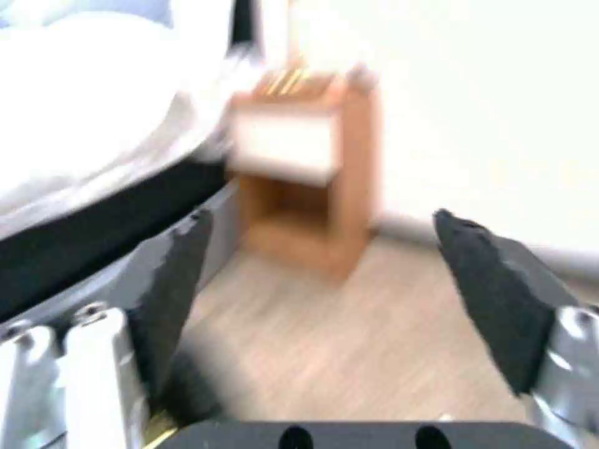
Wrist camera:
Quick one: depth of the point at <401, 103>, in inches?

39.3 inches.

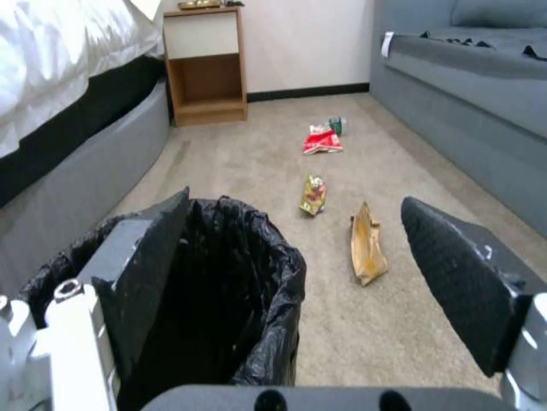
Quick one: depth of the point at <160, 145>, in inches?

49.4 inches.

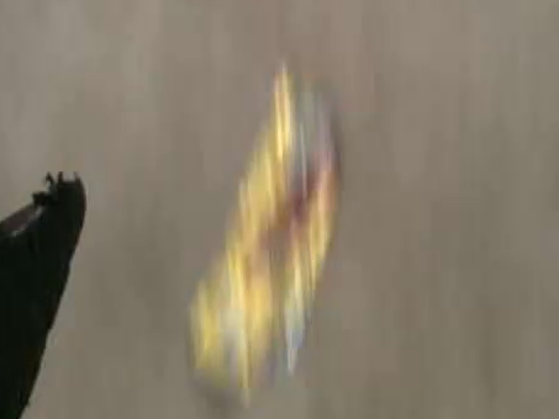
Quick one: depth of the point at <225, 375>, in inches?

19.4 inches.

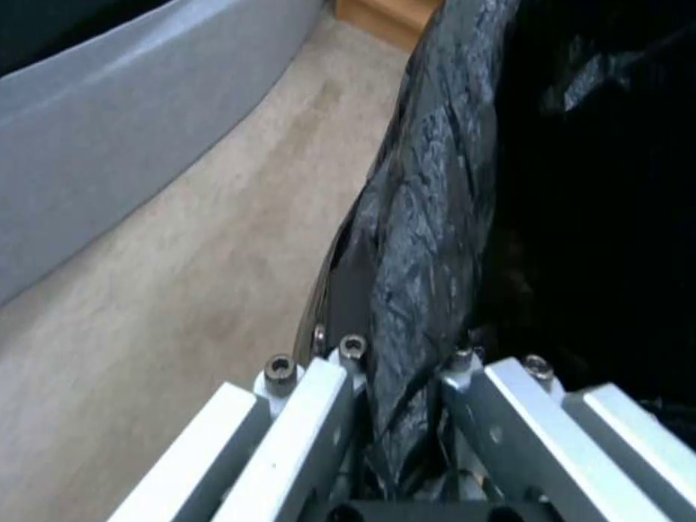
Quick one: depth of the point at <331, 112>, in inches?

29.2 inches.

